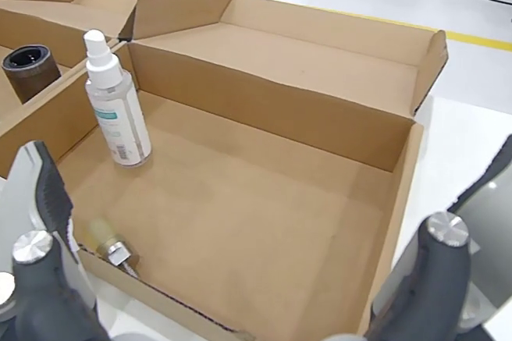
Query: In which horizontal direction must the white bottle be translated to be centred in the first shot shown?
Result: right
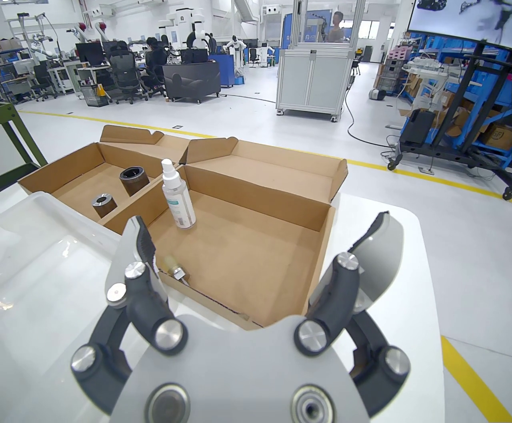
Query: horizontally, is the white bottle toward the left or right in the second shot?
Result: left
